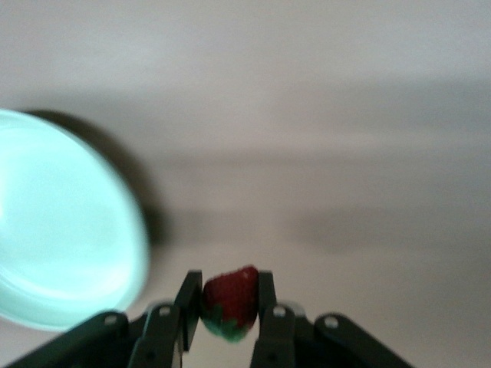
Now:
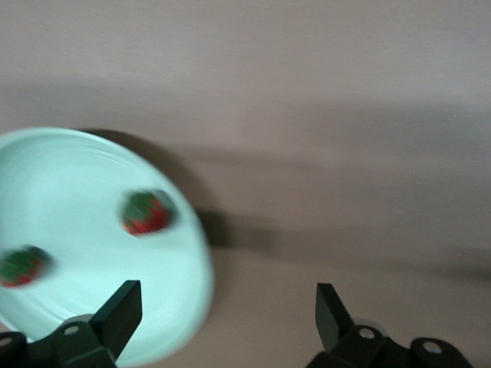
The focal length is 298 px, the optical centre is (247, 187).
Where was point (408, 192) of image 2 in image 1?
[309, 142]
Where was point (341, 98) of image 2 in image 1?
[231, 56]
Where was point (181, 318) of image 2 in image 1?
[120, 280]
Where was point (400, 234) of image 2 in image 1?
[309, 184]
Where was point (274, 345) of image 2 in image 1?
hidden
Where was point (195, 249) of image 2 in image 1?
[122, 213]
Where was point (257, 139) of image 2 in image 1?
[162, 104]
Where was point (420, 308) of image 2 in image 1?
[340, 255]
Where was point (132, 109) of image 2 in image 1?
[46, 85]
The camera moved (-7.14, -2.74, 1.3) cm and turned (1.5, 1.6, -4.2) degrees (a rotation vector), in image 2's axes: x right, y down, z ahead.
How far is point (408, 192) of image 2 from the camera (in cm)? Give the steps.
Same point in image 1: (309, 142)
Lens distortion: small
Corrected for the turn = (309, 142) rotated by (-1.5, -1.6, 4.2) degrees = (303, 154)
Disparity in x = 303 − 408 = -105 px
Pixels from centre = 303 − 247 = 56 px
Depth = (focal length × move right − pixels from centre × move ahead) / disparity = (298 × (-7.14) − 56 × 1.3) / (-105) = (-2127.72 − 72.8) / (-105) = -2200.52 / (-105) = 21.0 cm
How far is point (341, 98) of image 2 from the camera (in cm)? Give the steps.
Same point in image 1: (231, 56)
Lens distortion: small
Corrected for the turn = (231, 56) rotated by (-1.5, -1.6, 4.2) degrees = (232, 64)
Disparity in x = 232 − 341 = -109 px
Pixels from centre = 232 − 247 = -15 px
Depth = (focal length × move right − pixels from centre × move ahead) / disparity = (298 × (-7.14) − (-15) × 1.3) / (-109) = (-2127.72 − (-19.5)) / (-109) = -2108.22 / (-109) = 19.3 cm
